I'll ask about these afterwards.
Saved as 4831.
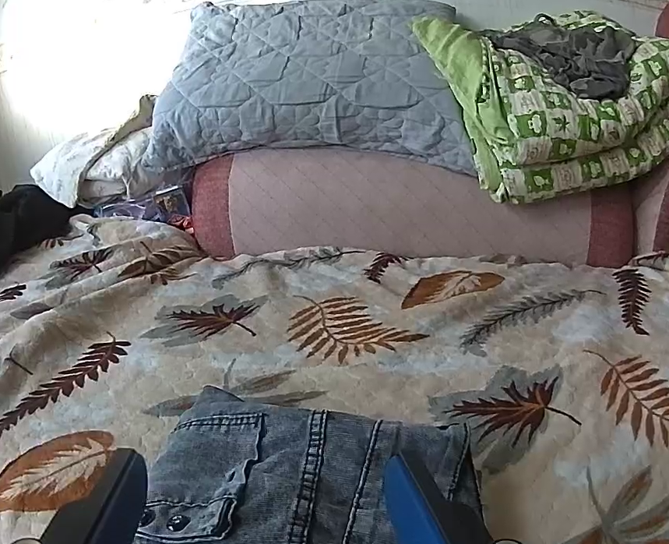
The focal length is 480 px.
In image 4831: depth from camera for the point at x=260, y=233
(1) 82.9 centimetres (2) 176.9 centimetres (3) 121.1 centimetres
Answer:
(1) 82.9 centimetres
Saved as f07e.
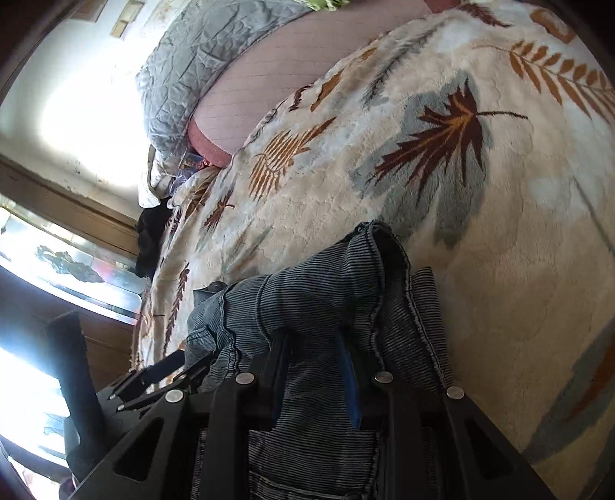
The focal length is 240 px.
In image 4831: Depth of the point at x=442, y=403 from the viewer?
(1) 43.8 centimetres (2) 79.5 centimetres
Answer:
(1) 43.8 centimetres
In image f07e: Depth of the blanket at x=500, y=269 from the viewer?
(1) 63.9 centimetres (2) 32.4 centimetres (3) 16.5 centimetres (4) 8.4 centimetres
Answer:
(4) 8.4 centimetres
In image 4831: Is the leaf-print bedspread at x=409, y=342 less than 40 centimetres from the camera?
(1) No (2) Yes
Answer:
(1) No
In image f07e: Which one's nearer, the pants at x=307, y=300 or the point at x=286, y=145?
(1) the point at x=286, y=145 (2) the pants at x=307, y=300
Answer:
(2) the pants at x=307, y=300
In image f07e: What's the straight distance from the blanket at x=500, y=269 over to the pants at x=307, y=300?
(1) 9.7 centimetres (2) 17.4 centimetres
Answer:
(1) 9.7 centimetres
